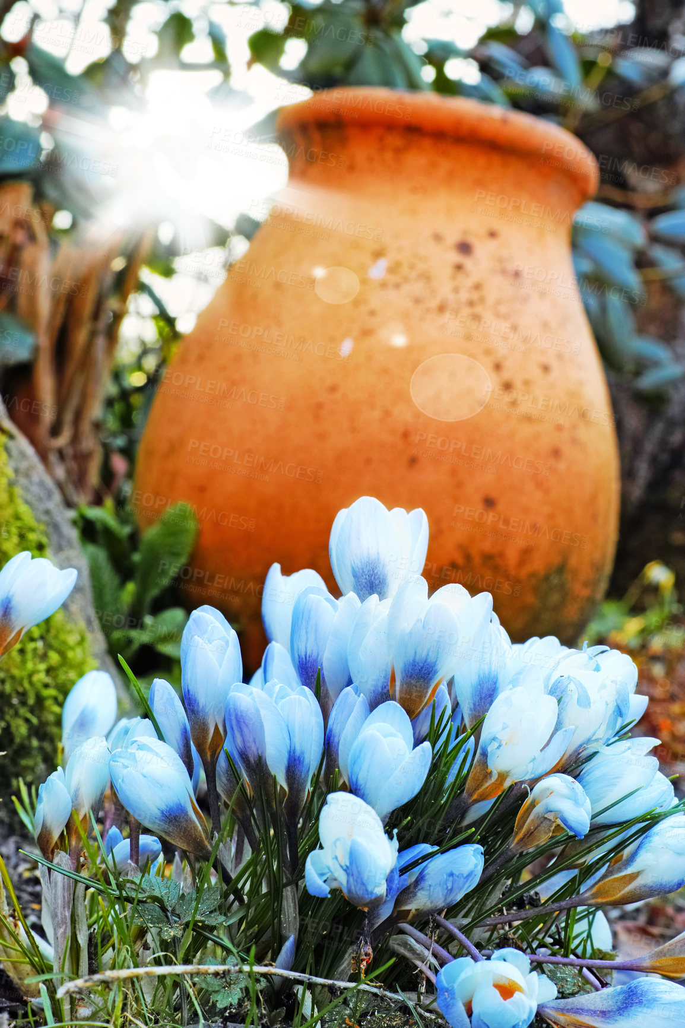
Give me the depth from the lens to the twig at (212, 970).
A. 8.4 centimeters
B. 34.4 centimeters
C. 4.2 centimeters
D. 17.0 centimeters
B

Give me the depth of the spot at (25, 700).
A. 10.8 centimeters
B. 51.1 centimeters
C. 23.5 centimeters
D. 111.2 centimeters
B

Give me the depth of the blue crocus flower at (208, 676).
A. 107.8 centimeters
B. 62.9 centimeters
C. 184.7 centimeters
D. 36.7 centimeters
D

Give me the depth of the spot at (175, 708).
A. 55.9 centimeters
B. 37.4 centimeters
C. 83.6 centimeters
B

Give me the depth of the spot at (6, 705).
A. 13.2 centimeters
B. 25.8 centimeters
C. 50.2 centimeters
C

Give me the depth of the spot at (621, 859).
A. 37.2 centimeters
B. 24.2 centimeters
A

